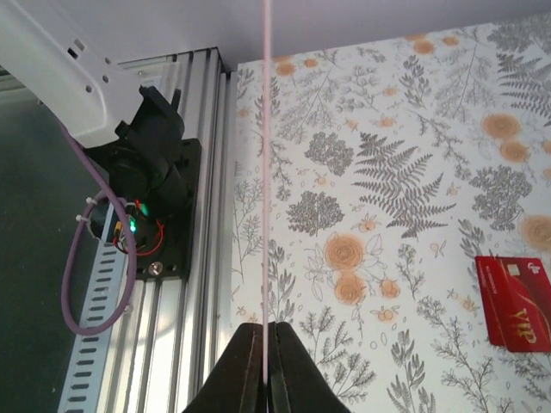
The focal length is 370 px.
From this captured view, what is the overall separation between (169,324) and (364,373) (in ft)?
0.639

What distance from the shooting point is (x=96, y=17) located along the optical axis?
568 mm

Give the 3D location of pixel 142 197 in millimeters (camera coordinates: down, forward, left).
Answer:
(-9, 368, 134)

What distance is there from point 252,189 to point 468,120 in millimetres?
280

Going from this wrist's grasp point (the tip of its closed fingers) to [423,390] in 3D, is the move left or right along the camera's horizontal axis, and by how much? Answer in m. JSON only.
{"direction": "right", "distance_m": 0.126}

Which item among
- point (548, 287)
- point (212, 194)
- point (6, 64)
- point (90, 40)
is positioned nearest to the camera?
point (6, 64)

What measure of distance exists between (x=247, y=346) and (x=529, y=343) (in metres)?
0.341

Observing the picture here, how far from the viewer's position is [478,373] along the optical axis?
313mm

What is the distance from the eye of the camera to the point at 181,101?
0.561 m

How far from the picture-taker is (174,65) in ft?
1.975

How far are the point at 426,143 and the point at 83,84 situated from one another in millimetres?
374

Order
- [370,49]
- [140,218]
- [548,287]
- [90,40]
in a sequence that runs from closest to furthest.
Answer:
[90,40] → [548,287] → [140,218] → [370,49]

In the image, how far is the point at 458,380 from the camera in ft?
1.025

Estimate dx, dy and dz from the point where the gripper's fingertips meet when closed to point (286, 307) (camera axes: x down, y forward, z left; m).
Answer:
(0.066, 0.272, -0.012)

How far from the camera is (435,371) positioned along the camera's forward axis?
0.319m

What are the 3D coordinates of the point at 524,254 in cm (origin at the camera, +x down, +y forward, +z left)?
(4.6, 36.3, -24.1)

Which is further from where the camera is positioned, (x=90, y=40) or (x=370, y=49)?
(x=370, y=49)

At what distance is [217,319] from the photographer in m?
0.372

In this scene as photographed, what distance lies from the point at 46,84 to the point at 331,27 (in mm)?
452

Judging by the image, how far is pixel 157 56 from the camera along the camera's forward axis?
0.632 m

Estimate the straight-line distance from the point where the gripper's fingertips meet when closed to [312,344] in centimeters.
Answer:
26.9

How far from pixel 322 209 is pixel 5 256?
1.299ft

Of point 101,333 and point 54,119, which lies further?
point 54,119

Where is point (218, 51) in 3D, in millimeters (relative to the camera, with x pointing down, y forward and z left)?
(-263, 623, 97)

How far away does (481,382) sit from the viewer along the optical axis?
309 millimetres

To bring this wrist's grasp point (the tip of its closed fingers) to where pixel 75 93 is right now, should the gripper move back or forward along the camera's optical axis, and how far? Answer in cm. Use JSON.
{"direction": "forward", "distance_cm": 18.4}

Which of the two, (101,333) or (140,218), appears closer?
(101,333)
